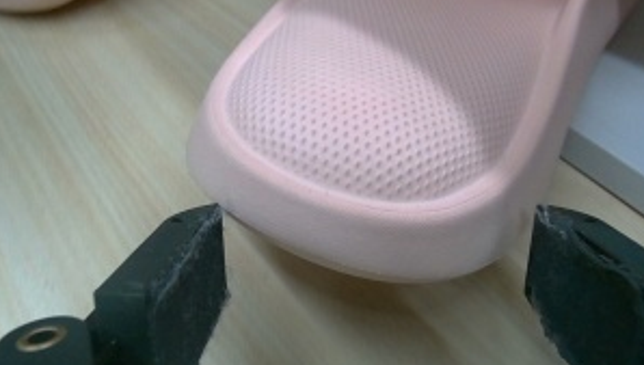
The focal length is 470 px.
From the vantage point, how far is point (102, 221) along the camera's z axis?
14.3 centimetres

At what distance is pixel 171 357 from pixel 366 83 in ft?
0.264

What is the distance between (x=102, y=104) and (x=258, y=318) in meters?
0.106

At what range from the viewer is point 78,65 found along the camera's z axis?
7.59 inches

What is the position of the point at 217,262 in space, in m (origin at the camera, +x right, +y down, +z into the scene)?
(-0.020, 0.015, 0.088)

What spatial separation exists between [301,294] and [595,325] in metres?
0.075

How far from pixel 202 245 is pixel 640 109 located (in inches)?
6.41

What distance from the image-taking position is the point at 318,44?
5.22 inches

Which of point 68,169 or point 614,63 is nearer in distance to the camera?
point 68,169

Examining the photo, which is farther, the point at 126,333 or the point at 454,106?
the point at 454,106

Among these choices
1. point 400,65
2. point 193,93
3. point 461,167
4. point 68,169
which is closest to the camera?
point 461,167

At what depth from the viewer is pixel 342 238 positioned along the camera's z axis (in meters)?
0.101

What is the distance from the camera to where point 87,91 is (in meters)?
0.182

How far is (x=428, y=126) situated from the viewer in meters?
0.113

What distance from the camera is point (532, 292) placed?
0.090 meters

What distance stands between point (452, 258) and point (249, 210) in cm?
4.6

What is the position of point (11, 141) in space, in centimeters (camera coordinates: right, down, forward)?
(-10.7, -1.4, 16.5)

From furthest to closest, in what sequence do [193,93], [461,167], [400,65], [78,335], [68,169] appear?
[193,93] → [68,169] → [400,65] → [461,167] → [78,335]

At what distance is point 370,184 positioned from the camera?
10.6cm

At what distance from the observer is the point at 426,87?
122 mm

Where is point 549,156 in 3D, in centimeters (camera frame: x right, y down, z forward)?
(5.1, -0.6, 10.4)

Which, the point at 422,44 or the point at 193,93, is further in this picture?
the point at 193,93
